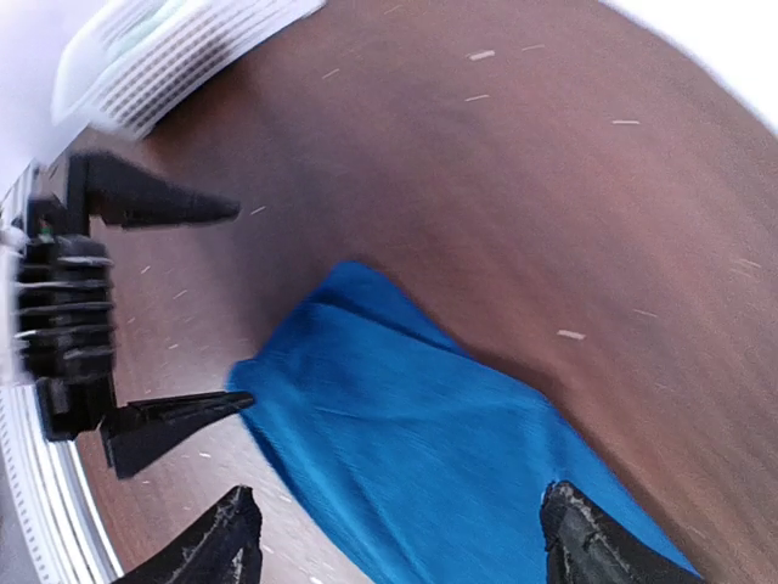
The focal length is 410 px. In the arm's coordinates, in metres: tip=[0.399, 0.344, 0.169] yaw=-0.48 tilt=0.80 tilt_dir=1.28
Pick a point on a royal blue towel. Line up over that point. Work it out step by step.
Royal blue towel: at (419, 455)
Spot straight below the gripper: (448, 470)
Error right in the image ≈ -0.016 m
Error up in the image ≈ 0.010 m
Image right, in the arm's axes = (cos(yaw), sin(yaw)) = (cos(-0.48), sin(-0.48)) = (0.887, -0.462)
Image up, in the arm's axes = (-sin(yaw), cos(yaw)) = (0.462, 0.887)
Move = error right × image right + error up × image up = -0.016 × (0.887, -0.462) + 0.010 × (0.462, 0.887) = (-0.010, 0.016) m
Target = tip + move = (0.399, 0.344) + (-0.010, 0.016) = (0.389, 0.360) m
Distance to move = √((-0.010)² + 0.016²) = 0.019 m
Lined up to begin with (within 0.02 m)? 0.019 < 0.02, so yes
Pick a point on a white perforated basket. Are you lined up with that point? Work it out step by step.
White perforated basket: at (144, 54)
Spot straight below the gripper: (448, 470)
Error right in the image ≈ -0.247 m
Error up in the image ≈ 0.336 m
Image right, in the arm's axes = (cos(yaw), sin(yaw)) = (cos(-0.48), sin(-0.48)) = (0.887, -0.462)
Image up, in the arm's axes = (-sin(yaw), cos(yaw)) = (0.462, 0.887)
Move = error right × image right + error up × image up = -0.247 × (0.887, -0.462) + 0.336 × (0.462, 0.887) = (-0.064, 0.412) m
Target = tip + move = (0.399, 0.344) + (-0.064, 0.412) = (0.335, 0.756) m
Distance to move = √((-0.064)² + 0.412²) = 0.417 m
Lined up (within 0.02 m)? 0.417 ≥ 0.02, so no
